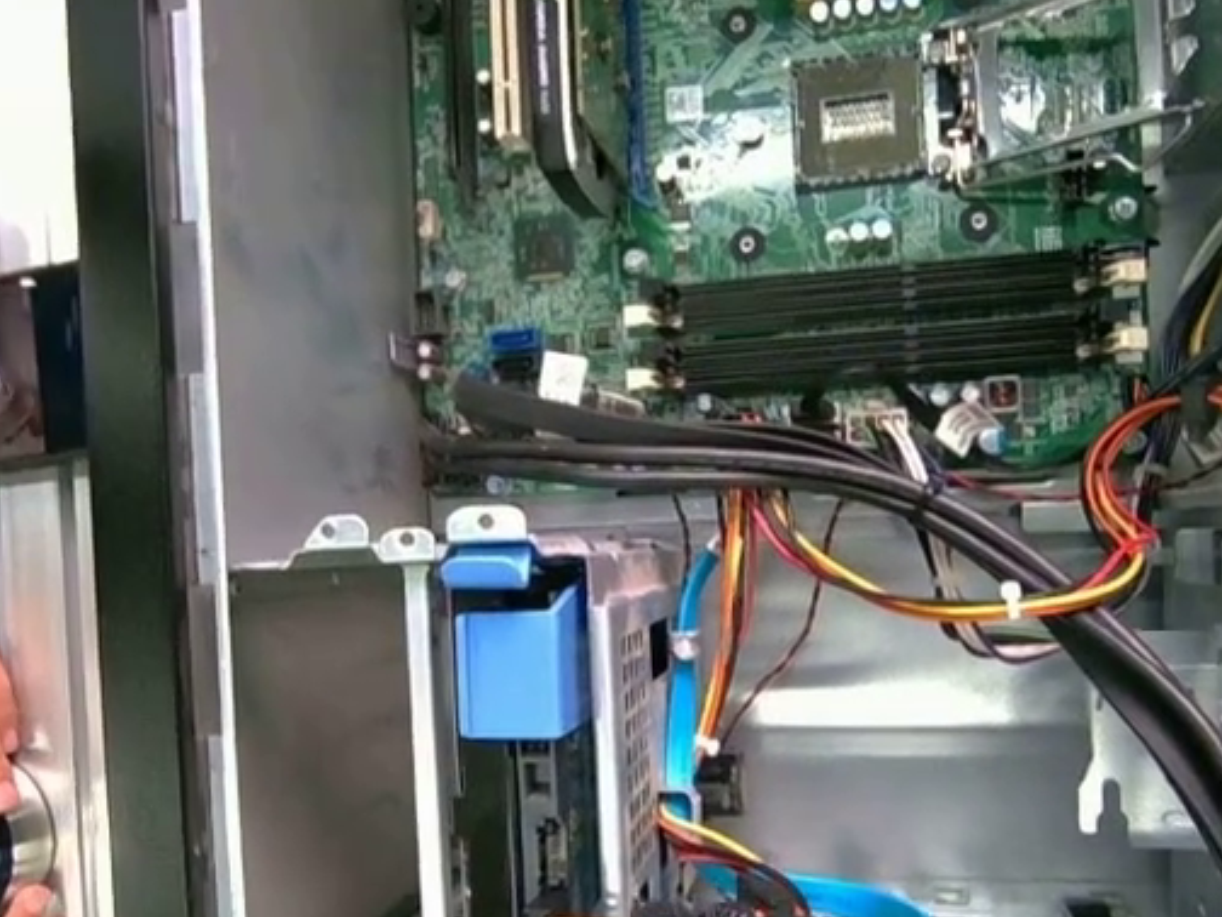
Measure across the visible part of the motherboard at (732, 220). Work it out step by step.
True size ≈ 24.4 cm
Opposite edges: (418, 220), (1150, 220)
Size in the image = 1150 - 418 = 732 px
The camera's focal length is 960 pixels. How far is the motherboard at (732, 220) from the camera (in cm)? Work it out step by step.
Depth = focal length · true size / size in the image = 960 · 24.4 / 732 = 32.0 cm
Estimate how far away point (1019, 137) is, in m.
0.301
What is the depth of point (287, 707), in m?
0.261
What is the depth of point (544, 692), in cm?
19.6
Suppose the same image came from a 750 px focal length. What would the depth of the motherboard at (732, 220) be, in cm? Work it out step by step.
Depth = focal length · true size / size in the image = 750 · 24.4 / 732 = 25.0 cm
